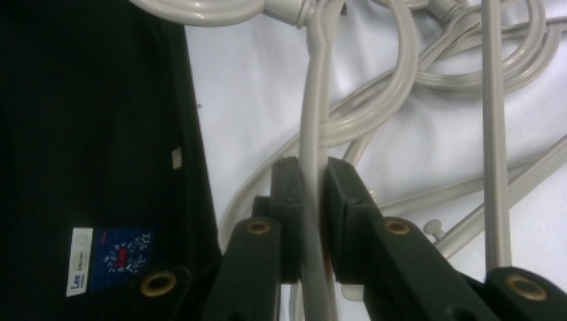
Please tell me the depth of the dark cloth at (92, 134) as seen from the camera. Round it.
9 inches.
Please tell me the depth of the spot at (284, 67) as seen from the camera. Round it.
8 inches.
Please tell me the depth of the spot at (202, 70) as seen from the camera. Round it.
8 inches.
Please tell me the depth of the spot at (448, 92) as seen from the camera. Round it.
8 inches.
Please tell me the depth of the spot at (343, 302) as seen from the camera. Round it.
7 inches.
